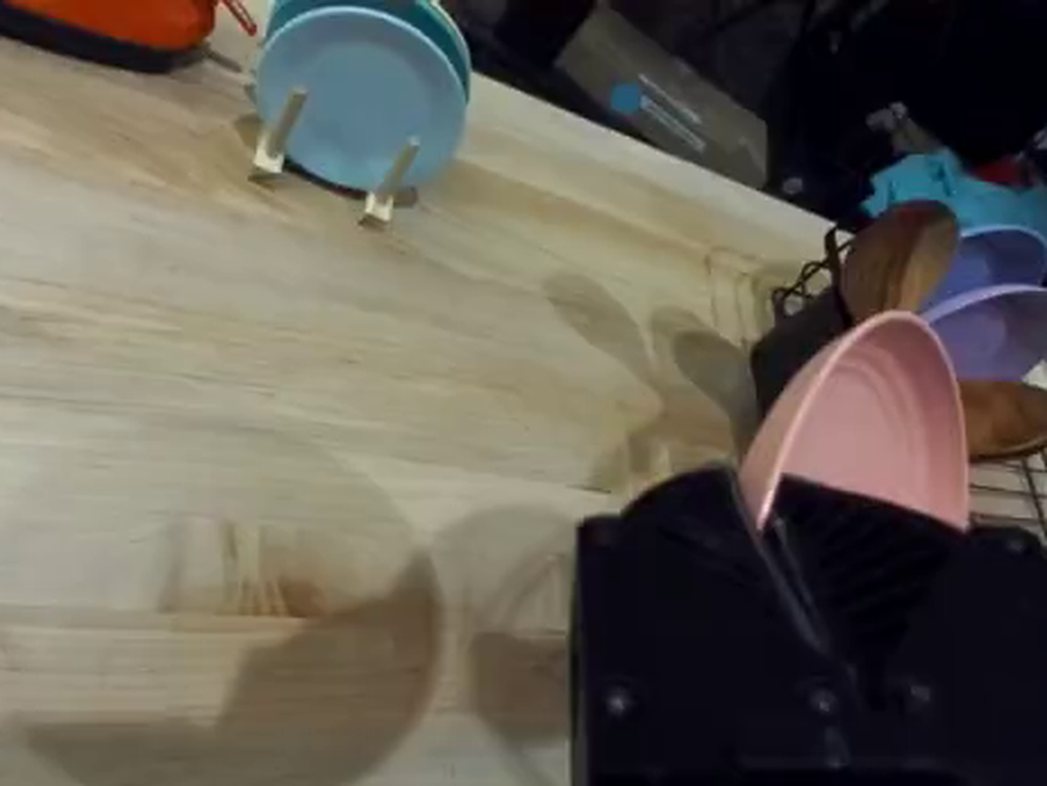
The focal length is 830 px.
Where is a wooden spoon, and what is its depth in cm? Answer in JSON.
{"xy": [900, 257], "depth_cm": 48.1}
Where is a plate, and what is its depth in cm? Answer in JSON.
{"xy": [371, 69], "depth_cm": 44.6}
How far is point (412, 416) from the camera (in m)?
0.486
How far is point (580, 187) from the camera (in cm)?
63.7
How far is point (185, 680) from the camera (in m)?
0.376
